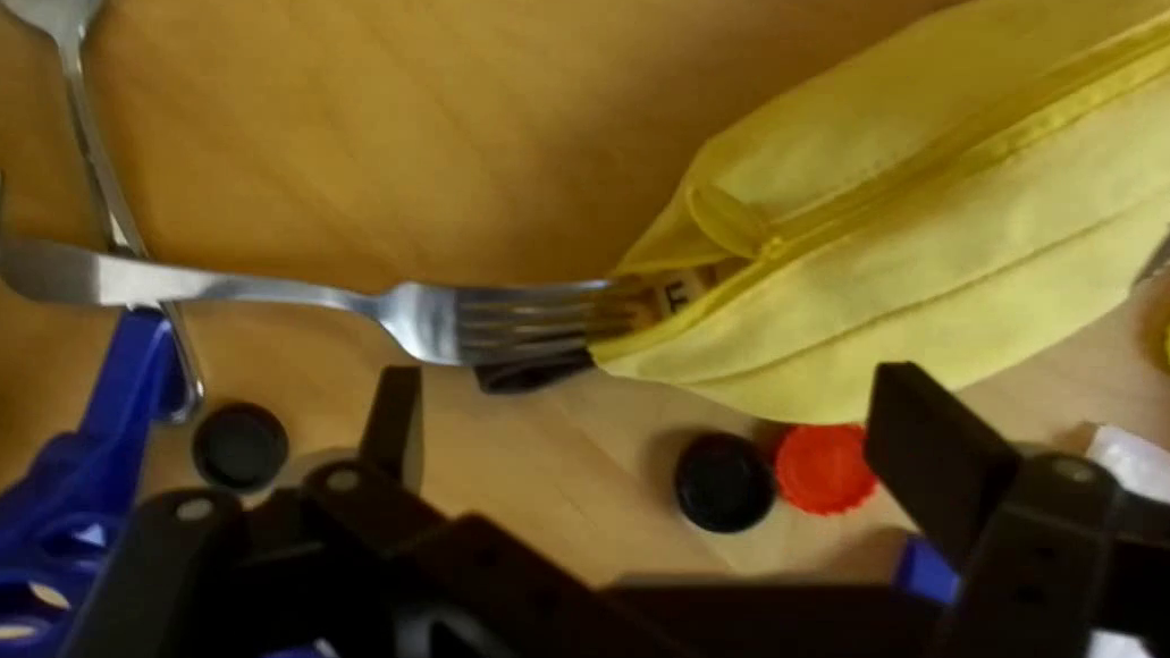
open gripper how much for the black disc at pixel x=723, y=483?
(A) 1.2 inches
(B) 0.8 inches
(A)
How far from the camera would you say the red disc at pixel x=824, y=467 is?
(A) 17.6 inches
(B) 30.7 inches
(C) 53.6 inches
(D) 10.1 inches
(D)
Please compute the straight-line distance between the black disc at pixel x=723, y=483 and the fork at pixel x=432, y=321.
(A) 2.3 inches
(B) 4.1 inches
(B)
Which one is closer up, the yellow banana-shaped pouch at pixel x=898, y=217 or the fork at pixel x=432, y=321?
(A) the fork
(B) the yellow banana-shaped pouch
(B)
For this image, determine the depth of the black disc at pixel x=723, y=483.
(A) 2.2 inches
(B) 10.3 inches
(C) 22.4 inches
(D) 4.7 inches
(B)
